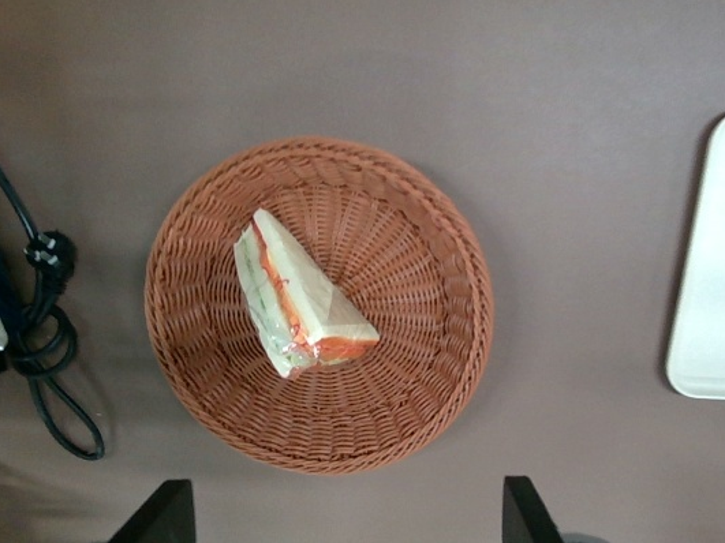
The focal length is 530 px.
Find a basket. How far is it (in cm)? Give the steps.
Pixel: (429, 385)
Opposite edges: (145, 305), (492, 305)
Span in the image = 492 - 145 = 347 px
Real span: about 29.2 cm
Depth = focal length * real span / span in the image = 530 * 29.2 / 347 = 44.6 cm
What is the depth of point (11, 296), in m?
0.471
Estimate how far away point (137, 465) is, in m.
0.545
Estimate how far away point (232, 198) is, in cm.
44.0
